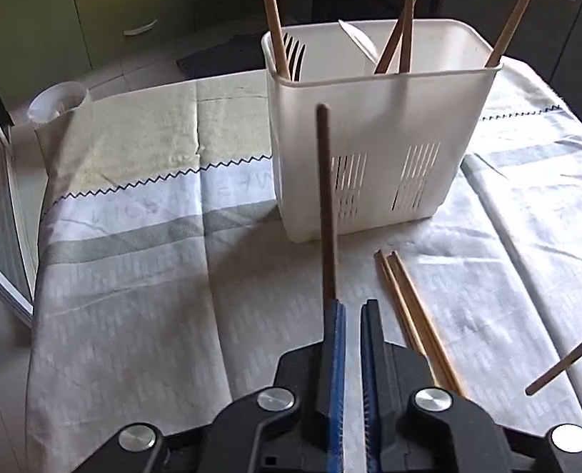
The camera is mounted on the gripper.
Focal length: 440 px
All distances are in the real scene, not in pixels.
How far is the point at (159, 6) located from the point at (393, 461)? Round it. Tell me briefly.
About 182 cm.
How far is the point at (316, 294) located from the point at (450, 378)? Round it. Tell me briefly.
About 12 cm.
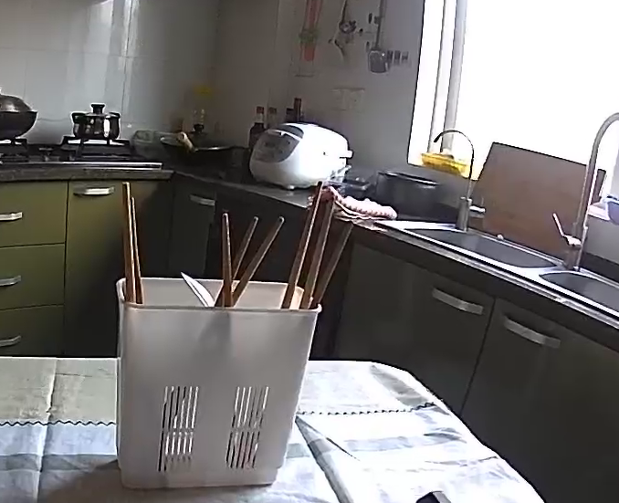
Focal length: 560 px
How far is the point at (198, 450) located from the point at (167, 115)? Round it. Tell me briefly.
About 229 cm.
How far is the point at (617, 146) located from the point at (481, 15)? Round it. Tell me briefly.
About 66 cm.
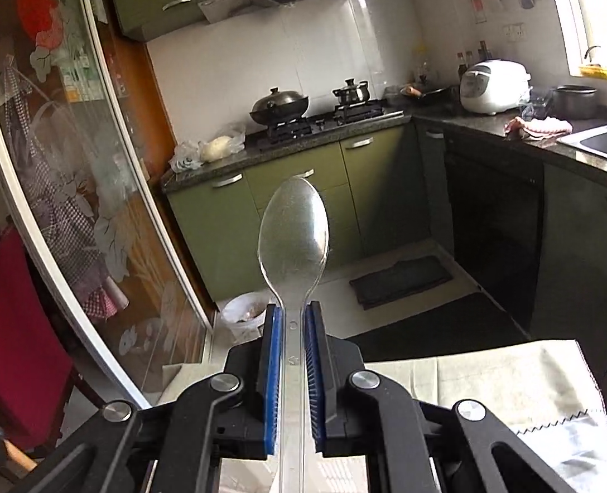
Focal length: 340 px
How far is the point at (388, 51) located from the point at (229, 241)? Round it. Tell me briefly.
About 152 cm.
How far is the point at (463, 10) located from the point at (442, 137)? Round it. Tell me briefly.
About 86 cm.
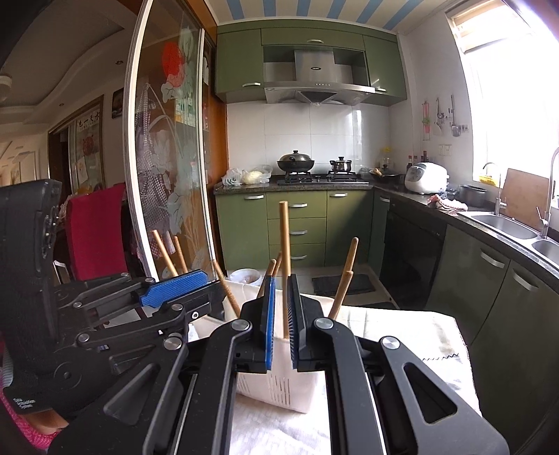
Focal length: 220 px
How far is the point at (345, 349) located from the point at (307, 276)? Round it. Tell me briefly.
About 182 cm.
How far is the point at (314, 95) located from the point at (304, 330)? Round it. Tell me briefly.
About 197 cm.
